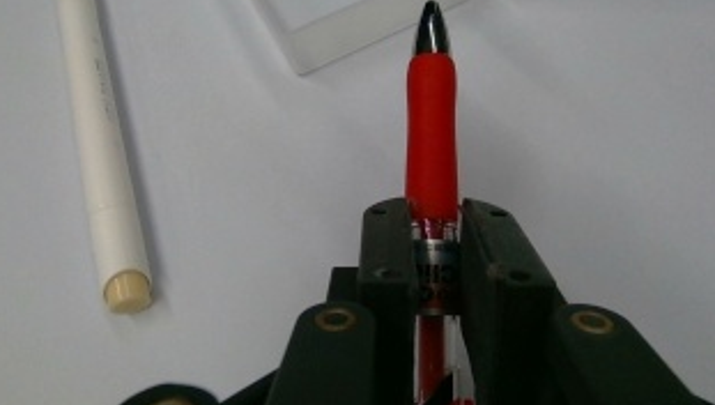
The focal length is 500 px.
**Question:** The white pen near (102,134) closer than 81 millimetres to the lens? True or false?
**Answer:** false

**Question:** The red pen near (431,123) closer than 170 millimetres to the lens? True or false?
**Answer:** true

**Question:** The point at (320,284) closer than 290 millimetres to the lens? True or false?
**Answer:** true

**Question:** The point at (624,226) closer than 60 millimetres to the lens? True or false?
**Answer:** false

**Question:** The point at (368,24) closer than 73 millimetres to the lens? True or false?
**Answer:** false

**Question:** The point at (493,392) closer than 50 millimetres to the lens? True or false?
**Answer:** false

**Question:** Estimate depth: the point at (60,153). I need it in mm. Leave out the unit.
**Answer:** 169

